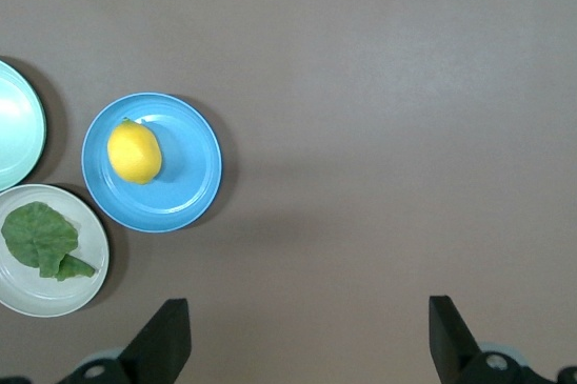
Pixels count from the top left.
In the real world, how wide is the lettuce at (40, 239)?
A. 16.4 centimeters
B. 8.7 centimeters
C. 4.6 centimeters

B

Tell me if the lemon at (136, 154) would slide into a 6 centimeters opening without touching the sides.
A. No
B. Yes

A

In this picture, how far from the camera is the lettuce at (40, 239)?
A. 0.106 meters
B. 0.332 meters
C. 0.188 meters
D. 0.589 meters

D

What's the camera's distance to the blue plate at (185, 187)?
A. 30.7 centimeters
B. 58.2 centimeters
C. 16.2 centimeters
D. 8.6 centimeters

B

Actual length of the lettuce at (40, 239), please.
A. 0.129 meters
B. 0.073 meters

A

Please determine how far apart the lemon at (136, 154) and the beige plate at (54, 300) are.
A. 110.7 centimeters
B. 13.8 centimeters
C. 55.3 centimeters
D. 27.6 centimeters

D

